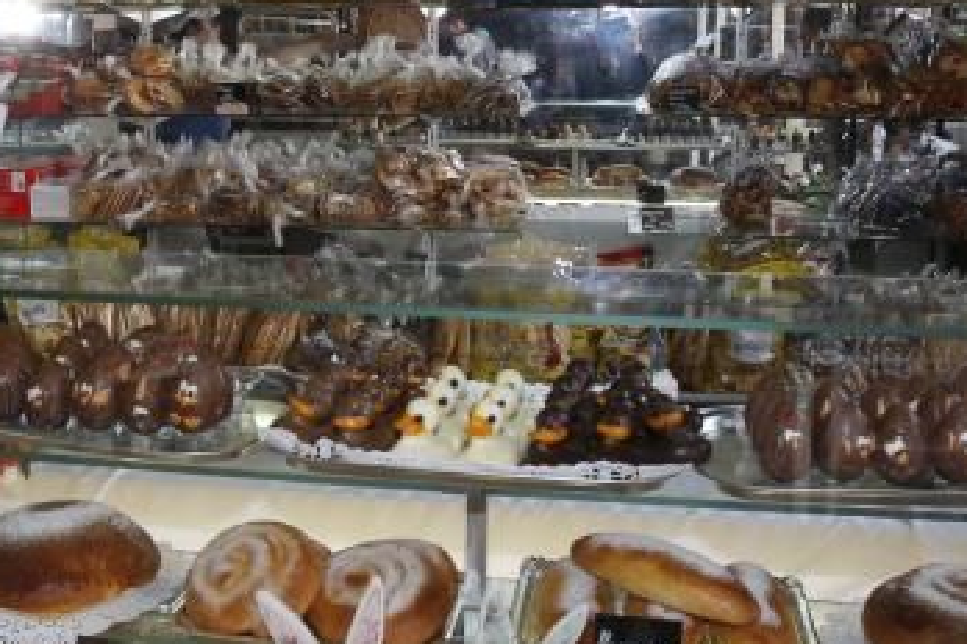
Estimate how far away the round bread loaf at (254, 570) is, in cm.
184.2
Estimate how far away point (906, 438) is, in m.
1.785
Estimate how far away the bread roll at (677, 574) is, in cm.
173.6
